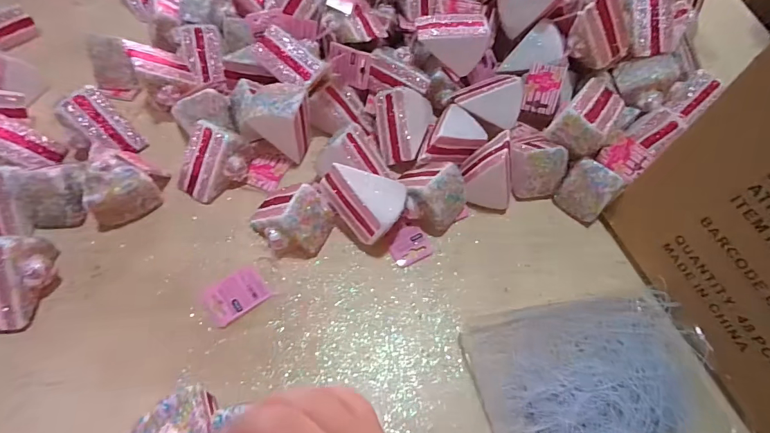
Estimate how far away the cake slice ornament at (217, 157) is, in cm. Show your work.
Opposite edges: (229, 130), (199, 202)
Physical size ≈ 9.1 cm
Size in pixels = sqrt((229 - 199)^2 + (202 - 130)^2) = 78 px
Focal length ≈ 400 px
Distance from the camera = focal length * physical size / size in pixels = 400 * 9.1 / 78 = 46.7 cm
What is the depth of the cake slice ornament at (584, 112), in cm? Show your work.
Opposite edges: (610, 82), (553, 141)
Physical size ≈ 9.5 cm
Size in pixels = sqrt((610 - 553)^2 + (141 - 82)^2) = 82 px
Distance from the camera = focal length * physical size / size in pixels = 400 * 9.5 / 82 = 46.3 cm
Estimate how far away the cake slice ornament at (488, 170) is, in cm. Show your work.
Opposite edges: (502, 131), (503, 211)
Physical size ≈ 9.2 cm
Size in pixels = sqrt((503 - 502)^2 + (211 - 131)^2) = 80 px
Distance from the camera = focal length * physical size / size in pixels = 400 * 9.2 / 80 = 46.0 cm
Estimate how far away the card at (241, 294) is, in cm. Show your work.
Opposite edges: (209, 313), (262, 278)
Physical size ≈ 6.6 cm
Size in pixels = sqrt((262 - 209)^2 + (313 - 278)^2) = 64 px
Distance from the camera = focal length * physical size / size in pixels = 400 * 6.6 / 64 = 41.2 cm
